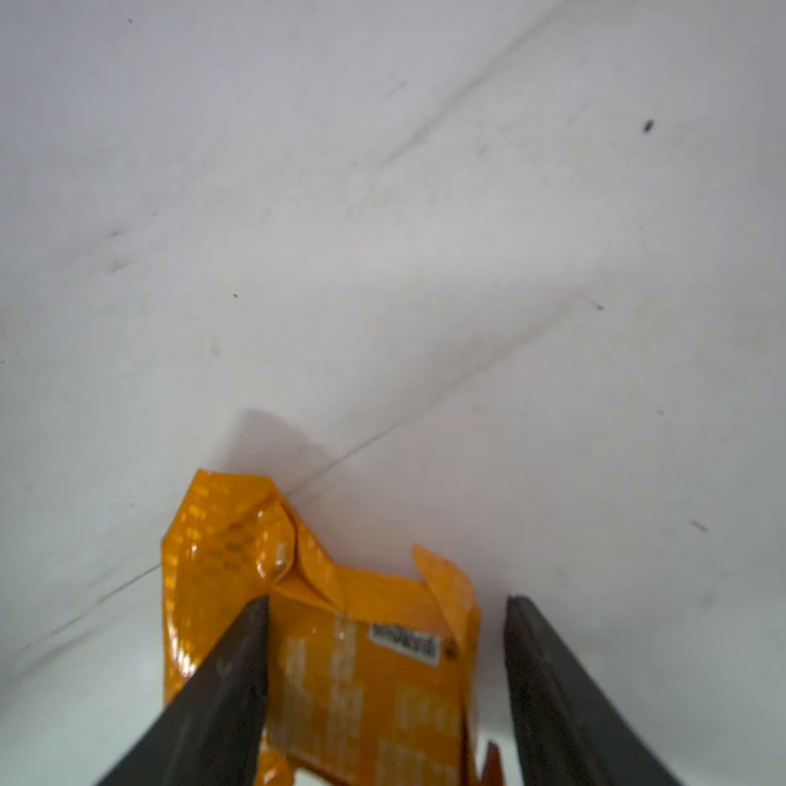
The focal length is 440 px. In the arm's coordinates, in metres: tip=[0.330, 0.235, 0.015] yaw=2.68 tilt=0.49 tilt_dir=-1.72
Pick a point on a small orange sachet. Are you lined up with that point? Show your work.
Small orange sachet: at (318, 647)
Where the gripper would land: (381, 623)
Offset right in the image: about -0.010 m
Offset up in the image: about 0.002 m
Image right, in the arm's axes = (cos(yaw), sin(yaw)) = (cos(2.68), sin(2.68)) = (-0.895, 0.445)
Image up, in the arm's axes = (-sin(yaw), cos(yaw)) = (-0.445, -0.895)
Move = offset right * image right + offset up * image up = -0.010 * (-0.895, 0.445) + 0.002 * (-0.445, -0.895) = (0.008, -0.006) m
New position = tip + move = (0.330, 0.235) + (0.008, -0.006) = (0.338, 0.229) m
Distance to move = sqrt(0.008^2 + (-0.006)^2) = 0.010 m
Lined up (within 0.02 m)? 0.010 < 0.02, so yes
